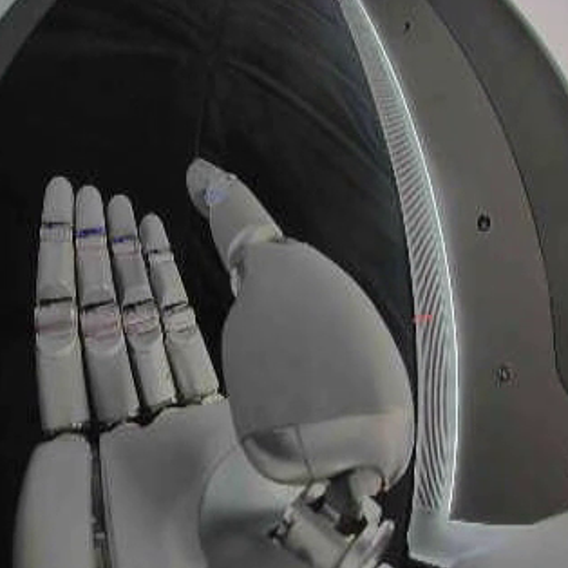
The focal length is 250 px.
**Which of the spot at column 407, row 189 and the spot at column 283, row 78 is at the greater distance from the camera?**
the spot at column 407, row 189

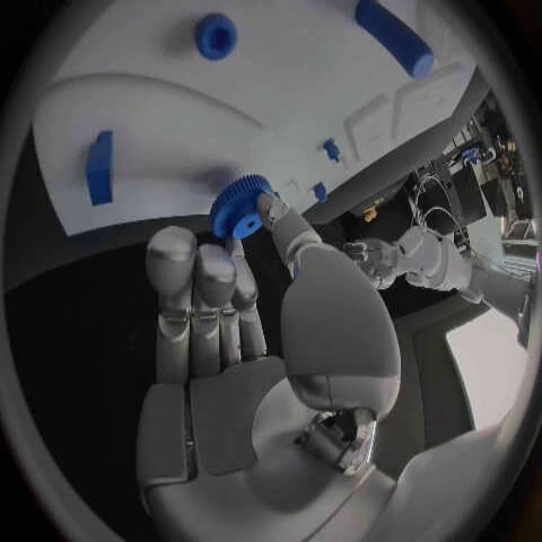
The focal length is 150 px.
**Which of the spot at column 374, row 160 and the spot at column 383, row 175 is at the greater distance from the camera?**
the spot at column 383, row 175

